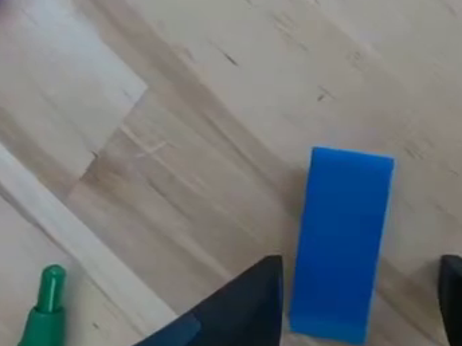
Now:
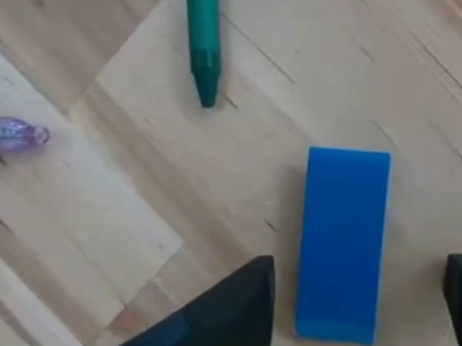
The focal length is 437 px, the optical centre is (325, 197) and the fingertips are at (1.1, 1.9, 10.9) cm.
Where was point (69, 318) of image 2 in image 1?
[44, 175]
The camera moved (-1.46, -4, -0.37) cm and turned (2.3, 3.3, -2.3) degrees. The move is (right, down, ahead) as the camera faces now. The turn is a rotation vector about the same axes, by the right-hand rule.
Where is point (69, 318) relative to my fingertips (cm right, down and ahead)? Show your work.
In image 1: (44, 175)
Lens distortion: small
Corrected for the turn = (44, 175) rotated by (-2.3, -3.3, 2.3) degrees = (8, 180)
Disparity in y = 180 - 318 = -138 px
Pixels from centre = 180 - 197 = -17 px
Depth = (focal length × move down - pixels from centre × move ahead) / disparity = (437 × (-4) - (-17) × (-0.37)) / (-138) = (-1748 - 6.29) / (-138) = -1754.29 / (-138) = 12.7 cm
Right of the camera = (x - centre x) × depth / focal length = (69 - 325) × 12.7 / 437 = -7.4 cm
Down from the camera = (y - centre y) × depth / focal length = (318 - 197) × 12.7 / 437 = 3.5 cm
From the fingertips = (right, down, depth) - fingertips = (-7.4, 3.5, 12.7) - (1.1, 1.9, 10.9) = (-8.5, 1.6, 1.8) cm
Would closing now pinch that exact spot? no
